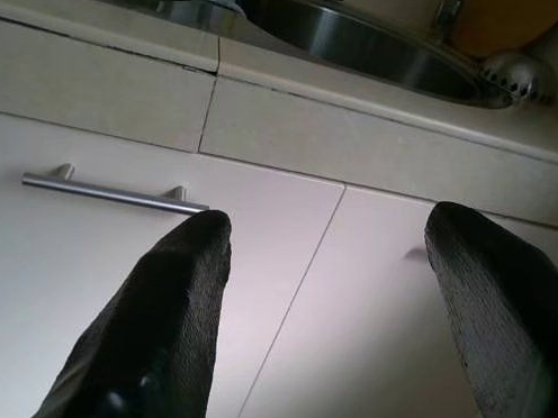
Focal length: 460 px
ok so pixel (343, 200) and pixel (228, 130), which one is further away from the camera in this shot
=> Pixel (343, 200)
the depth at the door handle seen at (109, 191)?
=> Around 39.3 cm
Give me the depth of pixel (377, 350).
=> Around 62.3 cm
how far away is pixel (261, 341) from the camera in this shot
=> Around 58.0 cm
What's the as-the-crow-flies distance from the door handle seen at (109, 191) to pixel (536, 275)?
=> Around 37.3 cm
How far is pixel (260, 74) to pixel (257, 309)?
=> Around 28.6 cm
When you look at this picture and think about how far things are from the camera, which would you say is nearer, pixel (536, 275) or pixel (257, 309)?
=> Pixel (536, 275)
